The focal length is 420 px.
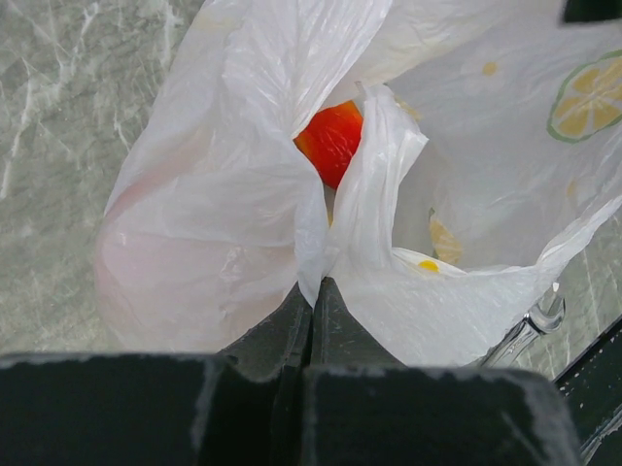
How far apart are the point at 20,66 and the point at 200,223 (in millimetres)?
222

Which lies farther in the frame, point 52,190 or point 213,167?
point 52,190

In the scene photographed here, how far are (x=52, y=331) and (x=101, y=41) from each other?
0.677 ft

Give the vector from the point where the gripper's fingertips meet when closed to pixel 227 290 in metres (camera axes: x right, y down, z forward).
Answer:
(-0.038, 0.006, 0.031)

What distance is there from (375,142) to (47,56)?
26.8 centimetres

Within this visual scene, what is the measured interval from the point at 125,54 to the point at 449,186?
0.850 feet

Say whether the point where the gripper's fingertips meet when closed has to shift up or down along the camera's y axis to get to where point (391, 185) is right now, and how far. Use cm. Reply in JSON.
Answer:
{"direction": "up", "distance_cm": 3.6}

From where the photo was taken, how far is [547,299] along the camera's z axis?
1.300 feet

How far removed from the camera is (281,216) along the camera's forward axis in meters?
0.158

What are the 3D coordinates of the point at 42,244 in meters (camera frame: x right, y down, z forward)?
(-0.177, 0.007, 0.287)

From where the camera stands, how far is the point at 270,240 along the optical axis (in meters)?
0.162

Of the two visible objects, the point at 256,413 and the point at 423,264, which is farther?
the point at 423,264

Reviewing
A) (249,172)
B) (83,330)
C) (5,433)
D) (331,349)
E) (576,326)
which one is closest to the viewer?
(5,433)

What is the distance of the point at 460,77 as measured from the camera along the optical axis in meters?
0.298

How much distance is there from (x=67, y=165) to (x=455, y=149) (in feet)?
0.908

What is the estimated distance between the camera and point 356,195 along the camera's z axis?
0.501 feet

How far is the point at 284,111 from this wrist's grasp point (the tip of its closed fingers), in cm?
6.4

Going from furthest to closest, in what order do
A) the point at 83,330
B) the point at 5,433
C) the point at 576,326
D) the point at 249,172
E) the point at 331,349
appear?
the point at 576,326 → the point at 83,330 → the point at 249,172 → the point at 331,349 → the point at 5,433

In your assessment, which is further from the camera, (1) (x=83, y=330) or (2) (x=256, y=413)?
(1) (x=83, y=330)

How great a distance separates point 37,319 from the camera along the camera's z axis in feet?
0.924

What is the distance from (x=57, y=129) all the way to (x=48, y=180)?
36 millimetres

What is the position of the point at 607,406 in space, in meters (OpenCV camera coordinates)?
(0.301, 0.176, 0.401)

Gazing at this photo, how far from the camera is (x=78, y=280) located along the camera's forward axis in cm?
29.0

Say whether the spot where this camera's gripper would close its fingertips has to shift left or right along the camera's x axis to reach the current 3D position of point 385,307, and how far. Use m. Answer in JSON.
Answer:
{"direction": "right", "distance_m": 0.027}

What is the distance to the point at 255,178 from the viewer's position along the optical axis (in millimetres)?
160

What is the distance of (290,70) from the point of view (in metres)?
0.155

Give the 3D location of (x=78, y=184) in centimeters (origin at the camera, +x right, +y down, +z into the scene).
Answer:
(-15.9, -3.3, 29.7)
